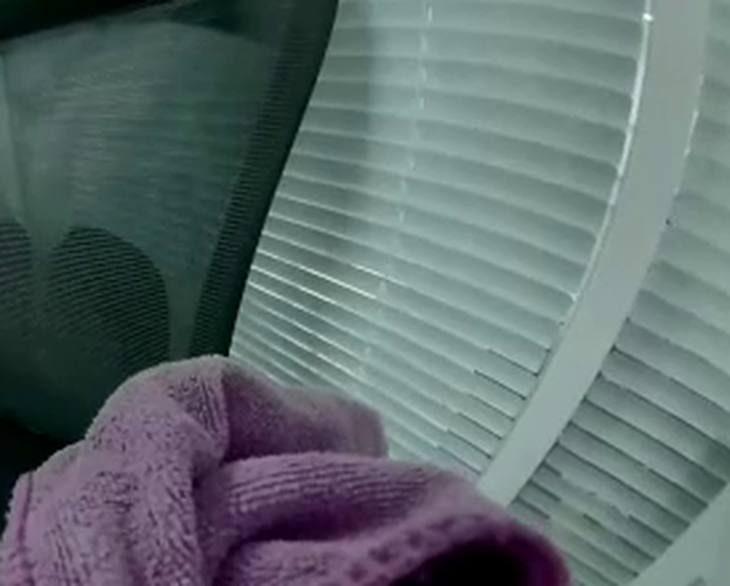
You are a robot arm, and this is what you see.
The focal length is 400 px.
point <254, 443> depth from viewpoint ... 0.093 metres.
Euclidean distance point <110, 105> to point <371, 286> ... 0.296 metres.
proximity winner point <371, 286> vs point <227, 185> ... Point <227, 185>.
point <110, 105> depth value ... 0.298 metres.
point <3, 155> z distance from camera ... 0.300 metres.
